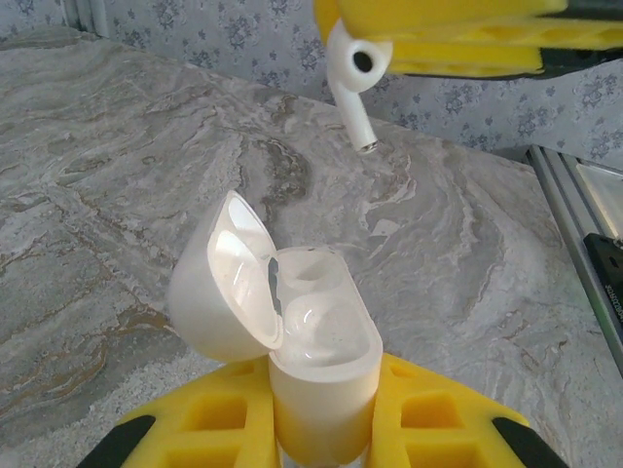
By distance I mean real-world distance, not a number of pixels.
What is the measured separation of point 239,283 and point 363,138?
0.046 metres

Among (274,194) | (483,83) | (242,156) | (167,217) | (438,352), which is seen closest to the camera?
(438,352)

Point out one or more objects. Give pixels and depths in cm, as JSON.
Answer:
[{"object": "white earbud", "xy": [352, 72], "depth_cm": 8.1}, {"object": "white charging case", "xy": [315, 332], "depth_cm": 7.4}]

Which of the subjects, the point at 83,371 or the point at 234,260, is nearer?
the point at 234,260

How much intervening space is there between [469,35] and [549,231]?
1.377 ft

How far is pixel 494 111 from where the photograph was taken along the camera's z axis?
57.2 cm

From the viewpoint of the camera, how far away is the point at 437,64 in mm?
108

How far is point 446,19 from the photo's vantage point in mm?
67

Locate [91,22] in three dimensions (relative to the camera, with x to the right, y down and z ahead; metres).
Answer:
(-0.355, -0.334, 0.597)

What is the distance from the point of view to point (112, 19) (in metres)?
0.604

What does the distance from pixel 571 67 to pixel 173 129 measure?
0.380 m

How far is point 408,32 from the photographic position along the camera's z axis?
0.073 meters

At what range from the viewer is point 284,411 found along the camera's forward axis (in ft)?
0.221

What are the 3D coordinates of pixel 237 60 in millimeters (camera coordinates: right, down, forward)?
(-126, -276, 606)

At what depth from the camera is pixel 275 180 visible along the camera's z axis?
1.253ft

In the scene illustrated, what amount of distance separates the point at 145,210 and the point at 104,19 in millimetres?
476

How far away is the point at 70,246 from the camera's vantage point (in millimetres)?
275

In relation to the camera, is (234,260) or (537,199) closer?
(234,260)
